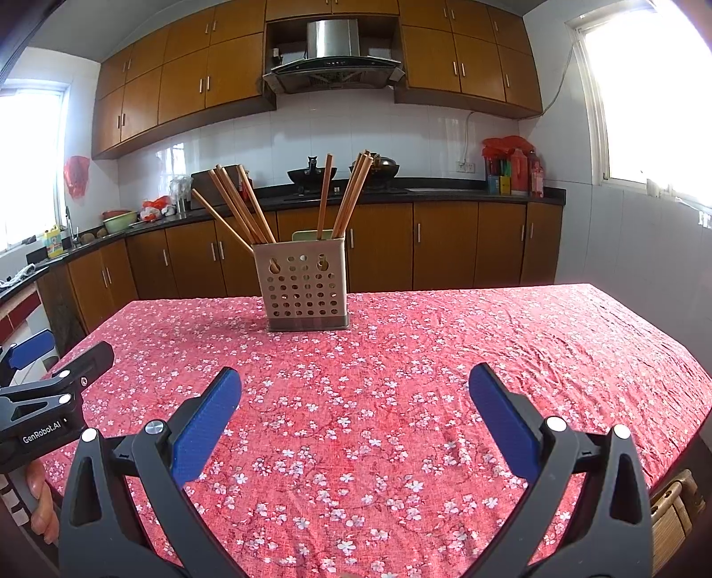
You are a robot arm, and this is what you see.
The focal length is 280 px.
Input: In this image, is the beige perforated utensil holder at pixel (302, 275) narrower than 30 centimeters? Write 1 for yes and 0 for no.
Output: 1
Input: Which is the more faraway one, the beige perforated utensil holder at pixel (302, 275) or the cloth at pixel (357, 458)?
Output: The beige perforated utensil holder.
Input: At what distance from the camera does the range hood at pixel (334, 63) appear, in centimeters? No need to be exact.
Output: 121 centimeters.
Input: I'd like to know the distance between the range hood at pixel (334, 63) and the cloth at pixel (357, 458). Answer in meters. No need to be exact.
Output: 1.79 meters.
